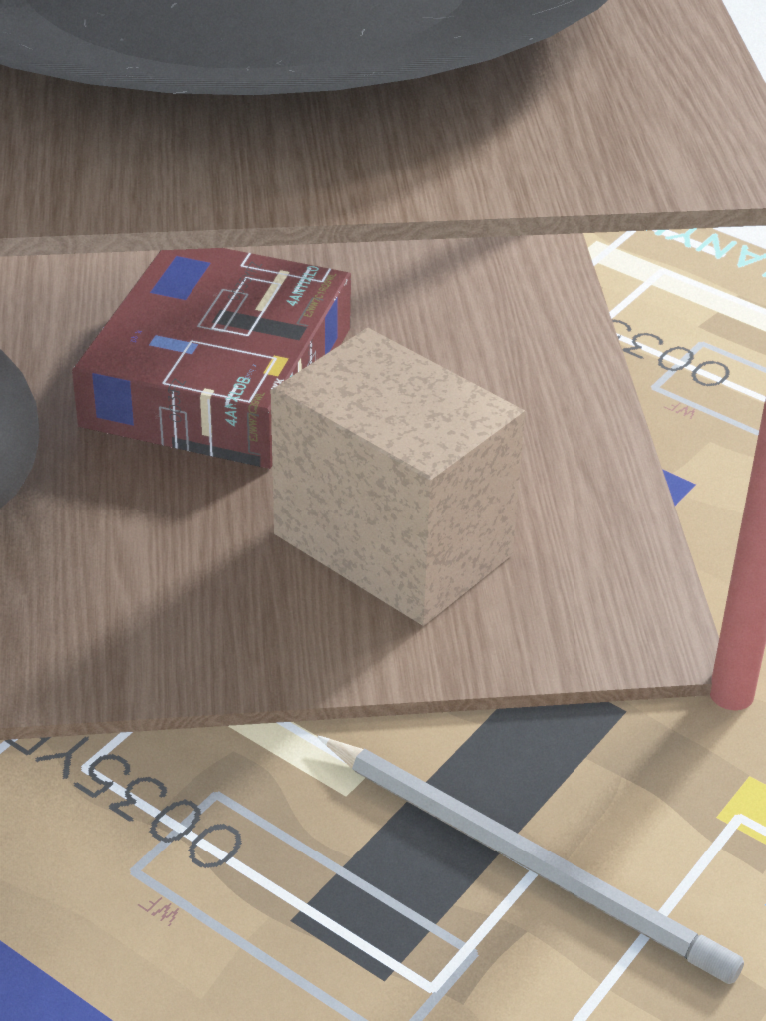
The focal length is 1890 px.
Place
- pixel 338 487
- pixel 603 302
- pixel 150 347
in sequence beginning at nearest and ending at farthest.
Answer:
pixel 338 487
pixel 150 347
pixel 603 302

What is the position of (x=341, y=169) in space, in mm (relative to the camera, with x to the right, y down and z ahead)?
(-11, -87, 480)

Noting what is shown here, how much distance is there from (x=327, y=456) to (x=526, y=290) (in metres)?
0.185

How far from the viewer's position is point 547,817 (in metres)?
0.548

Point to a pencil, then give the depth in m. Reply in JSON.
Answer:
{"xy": [544, 862], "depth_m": 0.526}

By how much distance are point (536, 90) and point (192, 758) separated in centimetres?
21.7

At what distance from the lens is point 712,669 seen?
0.587m

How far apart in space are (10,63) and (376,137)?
95mm

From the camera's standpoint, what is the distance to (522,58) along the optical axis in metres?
0.527

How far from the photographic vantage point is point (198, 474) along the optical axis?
0.654 metres

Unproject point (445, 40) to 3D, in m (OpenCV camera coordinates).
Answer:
(0.017, -0.128, 0.516)

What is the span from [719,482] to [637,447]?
0.031 meters

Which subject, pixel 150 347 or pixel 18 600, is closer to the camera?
pixel 18 600

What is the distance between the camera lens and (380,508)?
582mm

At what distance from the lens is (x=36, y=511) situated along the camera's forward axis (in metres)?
0.637

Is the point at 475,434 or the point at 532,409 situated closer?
the point at 475,434

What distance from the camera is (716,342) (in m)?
0.727

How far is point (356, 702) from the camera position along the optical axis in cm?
57.4
